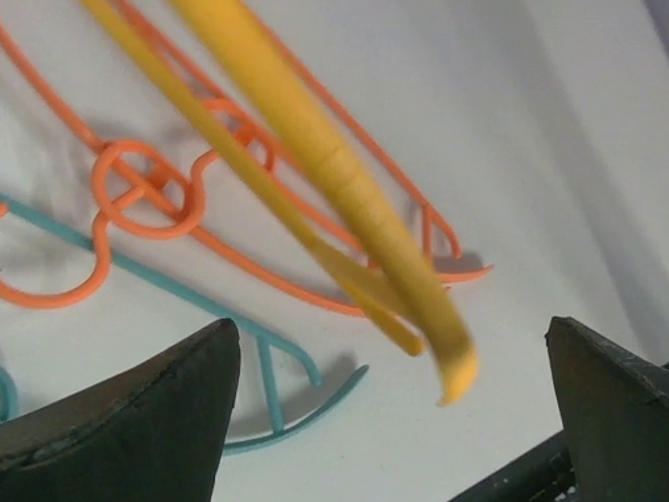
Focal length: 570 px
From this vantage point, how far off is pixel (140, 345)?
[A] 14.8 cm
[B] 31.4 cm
B

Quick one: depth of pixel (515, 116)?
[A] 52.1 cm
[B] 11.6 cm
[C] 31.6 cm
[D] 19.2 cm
A

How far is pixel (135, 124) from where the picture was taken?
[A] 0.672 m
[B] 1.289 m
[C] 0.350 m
C

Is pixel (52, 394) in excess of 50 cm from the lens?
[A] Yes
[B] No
B

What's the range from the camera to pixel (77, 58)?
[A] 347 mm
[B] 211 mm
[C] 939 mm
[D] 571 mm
A

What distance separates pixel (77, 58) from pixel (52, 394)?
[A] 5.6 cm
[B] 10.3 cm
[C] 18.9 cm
C

